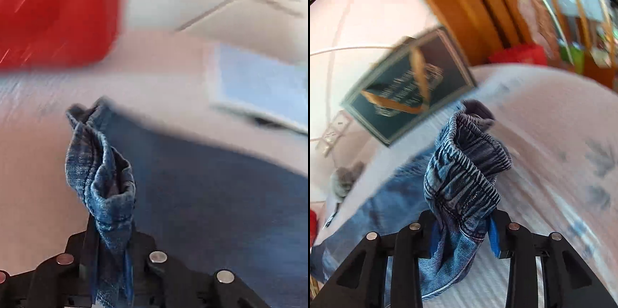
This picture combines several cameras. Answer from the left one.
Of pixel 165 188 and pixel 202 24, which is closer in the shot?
pixel 165 188

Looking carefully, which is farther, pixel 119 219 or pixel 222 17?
pixel 222 17

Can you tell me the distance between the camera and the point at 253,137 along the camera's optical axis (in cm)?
29.3

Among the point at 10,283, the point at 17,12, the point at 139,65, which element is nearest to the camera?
the point at 10,283

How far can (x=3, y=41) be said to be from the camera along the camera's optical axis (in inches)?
8.64

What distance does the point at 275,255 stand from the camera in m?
0.18

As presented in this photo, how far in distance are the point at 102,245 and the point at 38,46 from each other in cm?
27.4

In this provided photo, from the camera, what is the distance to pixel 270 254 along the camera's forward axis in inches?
7.15

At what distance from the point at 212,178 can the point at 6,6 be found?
0.31 meters

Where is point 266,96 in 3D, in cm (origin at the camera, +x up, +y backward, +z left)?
(9.6, -33.3, -19.4)

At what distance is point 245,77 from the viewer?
35.1 cm

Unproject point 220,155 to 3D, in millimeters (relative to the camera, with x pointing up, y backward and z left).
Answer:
(-1, -249, -78)

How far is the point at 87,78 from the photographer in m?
0.31

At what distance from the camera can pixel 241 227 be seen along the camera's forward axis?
0.20 metres

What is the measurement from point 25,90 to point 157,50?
0.802ft

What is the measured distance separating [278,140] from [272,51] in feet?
1.43

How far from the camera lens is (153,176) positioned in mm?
220

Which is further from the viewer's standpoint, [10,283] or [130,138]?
[130,138]

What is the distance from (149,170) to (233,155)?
0.10m

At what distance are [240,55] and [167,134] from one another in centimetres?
26.5

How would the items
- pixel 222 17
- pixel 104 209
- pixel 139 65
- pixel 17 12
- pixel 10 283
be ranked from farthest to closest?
pixel 222 17 > pixel 139 65 > pixel 17 12 > pixel 104 209 > pixel 10 283

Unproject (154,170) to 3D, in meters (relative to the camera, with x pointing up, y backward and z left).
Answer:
(-0.017, -0.224, 0.000)

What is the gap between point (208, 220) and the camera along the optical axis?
198 mm
